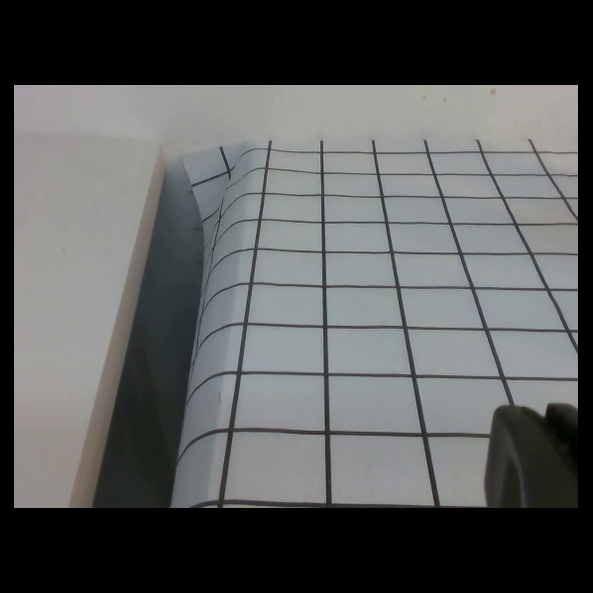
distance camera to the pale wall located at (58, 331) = 34.4 cm
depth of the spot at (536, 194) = 47.0 cm
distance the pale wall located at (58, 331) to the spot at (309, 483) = 17.3 cm
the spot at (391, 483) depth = 27.2 cm
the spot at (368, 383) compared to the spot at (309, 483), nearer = the spot at (309, 483)
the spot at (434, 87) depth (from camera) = 48.7 cm
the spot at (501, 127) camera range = 51.7 cm
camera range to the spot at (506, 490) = 9.8 cm
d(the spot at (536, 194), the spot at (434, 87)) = 11.9 cm
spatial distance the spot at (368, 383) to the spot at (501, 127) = 31.2 cm
